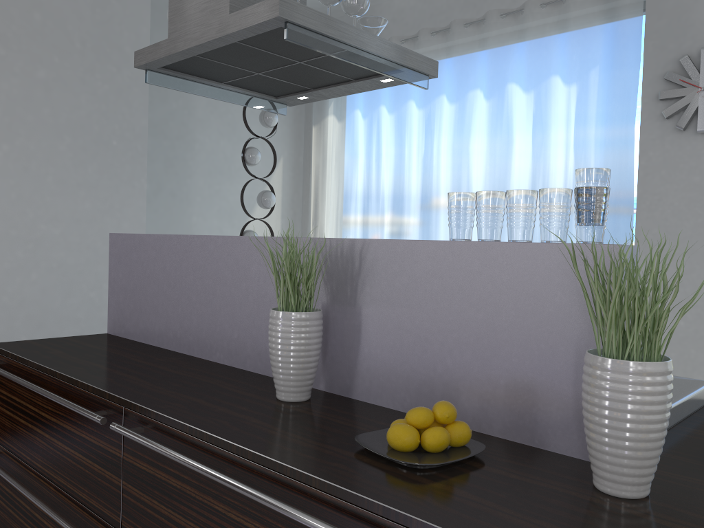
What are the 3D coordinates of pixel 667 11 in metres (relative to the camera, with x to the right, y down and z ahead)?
(1.97, -1.57, 3.80)

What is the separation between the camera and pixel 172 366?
205cm

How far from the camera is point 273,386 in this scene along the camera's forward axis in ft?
5.94

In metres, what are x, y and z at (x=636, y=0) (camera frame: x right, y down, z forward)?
(1.86, -1.73, 3.99)

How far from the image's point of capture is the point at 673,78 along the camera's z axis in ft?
12.2

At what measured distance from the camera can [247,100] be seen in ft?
10.2

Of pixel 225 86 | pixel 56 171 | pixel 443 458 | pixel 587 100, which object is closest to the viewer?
pixel 443 458

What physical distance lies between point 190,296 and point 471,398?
122cm

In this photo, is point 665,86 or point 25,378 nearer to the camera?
point 25,378

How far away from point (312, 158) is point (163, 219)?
164 cm

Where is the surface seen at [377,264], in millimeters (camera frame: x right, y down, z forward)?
(68, 1, 1641)

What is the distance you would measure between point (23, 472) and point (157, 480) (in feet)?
3.03

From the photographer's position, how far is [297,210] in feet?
20.5

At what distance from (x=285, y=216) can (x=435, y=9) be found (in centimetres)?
238

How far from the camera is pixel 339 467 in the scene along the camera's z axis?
1.17 m

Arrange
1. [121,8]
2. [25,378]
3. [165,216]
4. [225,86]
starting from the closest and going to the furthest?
[25,378] → [225,86] → [121,8] → [165,216]

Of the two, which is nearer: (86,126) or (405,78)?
(405,78)

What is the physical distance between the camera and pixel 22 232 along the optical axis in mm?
3553

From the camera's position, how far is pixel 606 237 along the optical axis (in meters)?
4.10

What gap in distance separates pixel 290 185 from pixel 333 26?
13.2 feet

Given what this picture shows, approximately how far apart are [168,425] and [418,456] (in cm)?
63

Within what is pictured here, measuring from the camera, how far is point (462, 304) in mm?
1458

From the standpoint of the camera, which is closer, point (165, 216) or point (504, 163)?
point (504, 163)
